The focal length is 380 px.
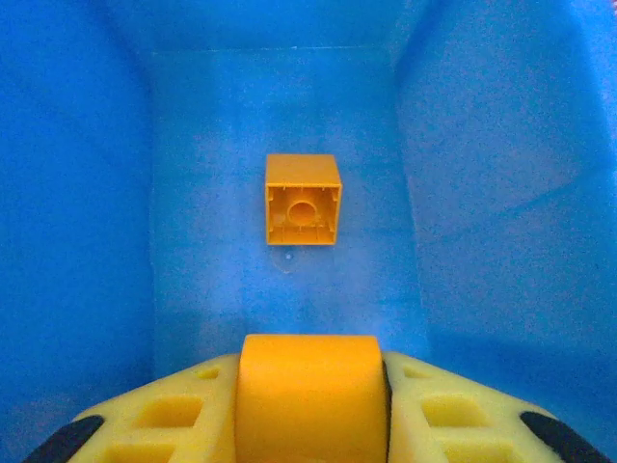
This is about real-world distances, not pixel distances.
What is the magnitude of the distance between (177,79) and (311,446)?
17.8 cm

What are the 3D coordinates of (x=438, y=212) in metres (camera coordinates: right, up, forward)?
(0.056, 0.009, 0.159)

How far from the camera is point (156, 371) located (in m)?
0.165

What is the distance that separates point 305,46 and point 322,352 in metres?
0.166

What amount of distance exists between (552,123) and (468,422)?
7.6 centimetres

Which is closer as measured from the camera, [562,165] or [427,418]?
[427,418]

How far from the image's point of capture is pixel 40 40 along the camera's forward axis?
9.9 cm

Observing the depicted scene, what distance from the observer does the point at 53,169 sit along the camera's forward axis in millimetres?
101

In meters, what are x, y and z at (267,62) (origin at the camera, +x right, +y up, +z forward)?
(-0.019, 0.088, 0.195)

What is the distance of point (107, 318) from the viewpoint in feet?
0.413

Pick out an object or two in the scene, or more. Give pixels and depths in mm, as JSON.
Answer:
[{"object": "orange brick", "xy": [308, 386], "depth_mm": 78}]

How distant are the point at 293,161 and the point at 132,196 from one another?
0.071m

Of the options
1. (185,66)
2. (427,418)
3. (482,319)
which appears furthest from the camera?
(185,66)

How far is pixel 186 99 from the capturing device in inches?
7.47

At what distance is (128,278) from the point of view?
0.145m

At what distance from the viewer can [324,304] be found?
176 mm

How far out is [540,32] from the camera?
98 mm

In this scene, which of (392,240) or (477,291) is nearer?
(477,291)
